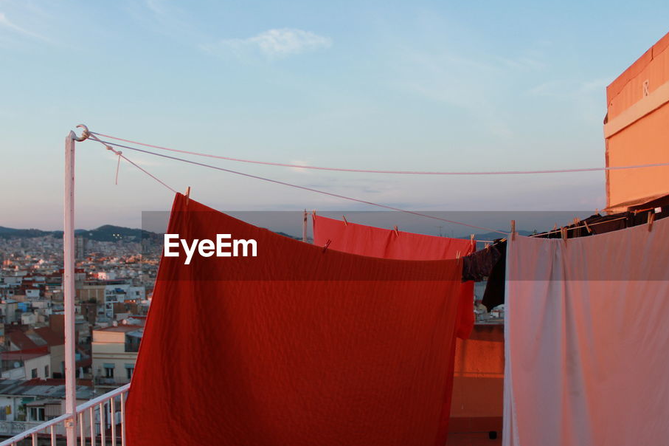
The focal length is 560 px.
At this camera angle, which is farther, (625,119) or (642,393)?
(625,119)

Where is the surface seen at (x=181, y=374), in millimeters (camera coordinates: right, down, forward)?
(-650, 642, 2290)

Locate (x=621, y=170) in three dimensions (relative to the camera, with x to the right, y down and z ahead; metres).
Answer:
(2.57, -0.46, 5.32)

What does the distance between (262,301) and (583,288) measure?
67.2 inches

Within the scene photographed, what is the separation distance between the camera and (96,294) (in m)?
29.8

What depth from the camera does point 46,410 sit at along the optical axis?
19.6 m

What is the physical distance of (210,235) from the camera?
2.28 metres

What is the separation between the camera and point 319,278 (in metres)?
2.66

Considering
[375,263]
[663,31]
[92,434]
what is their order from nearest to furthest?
1. [92,434]
2. [375,263]
3. [663,31]

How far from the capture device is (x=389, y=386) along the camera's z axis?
2852 millimetres

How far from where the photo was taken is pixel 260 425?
8.26 ft

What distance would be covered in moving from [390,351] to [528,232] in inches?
71.4

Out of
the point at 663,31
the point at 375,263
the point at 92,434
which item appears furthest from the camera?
the point at 663,31

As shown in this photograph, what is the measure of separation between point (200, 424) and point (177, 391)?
21 cm

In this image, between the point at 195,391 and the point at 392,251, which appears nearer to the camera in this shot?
the point at 195,391

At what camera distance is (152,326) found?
2.15 m

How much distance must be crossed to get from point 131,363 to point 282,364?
2129cm

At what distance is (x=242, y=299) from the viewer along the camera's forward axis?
2431 millimetres

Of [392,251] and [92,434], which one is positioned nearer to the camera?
[92,434]

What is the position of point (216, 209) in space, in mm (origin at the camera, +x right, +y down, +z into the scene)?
(-494, -56, 2280)

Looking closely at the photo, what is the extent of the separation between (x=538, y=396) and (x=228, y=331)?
1.62 metres

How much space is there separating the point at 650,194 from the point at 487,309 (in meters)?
1.92

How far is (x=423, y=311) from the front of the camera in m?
2.98
